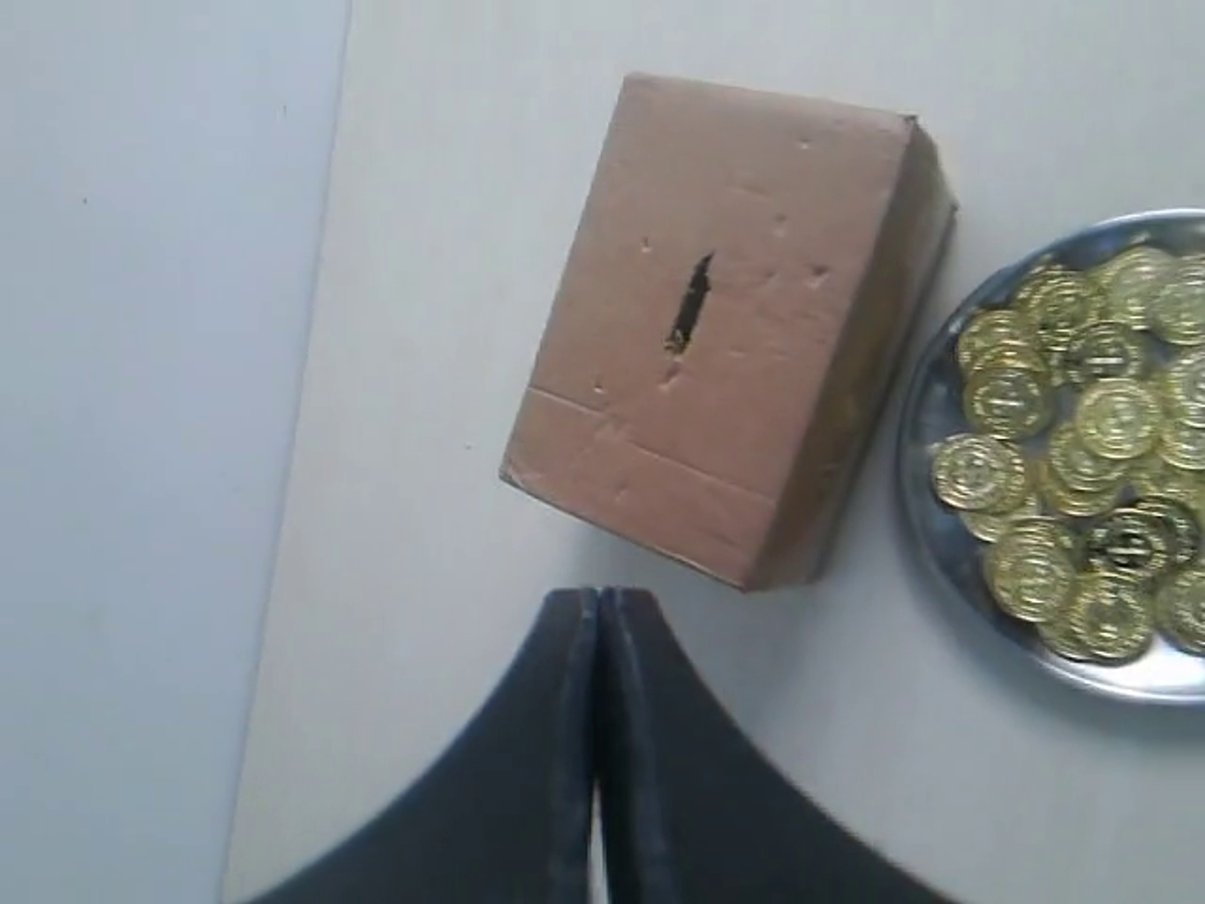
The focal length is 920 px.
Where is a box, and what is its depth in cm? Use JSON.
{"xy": [755, 253], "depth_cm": 37.8}
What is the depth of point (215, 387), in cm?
59.5
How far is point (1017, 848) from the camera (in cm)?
41.1
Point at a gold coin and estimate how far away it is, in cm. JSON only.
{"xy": [1119, 415], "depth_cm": 39.8}
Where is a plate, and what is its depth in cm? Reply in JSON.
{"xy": [1170, 677], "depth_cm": 38.2}
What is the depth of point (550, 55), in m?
0.566
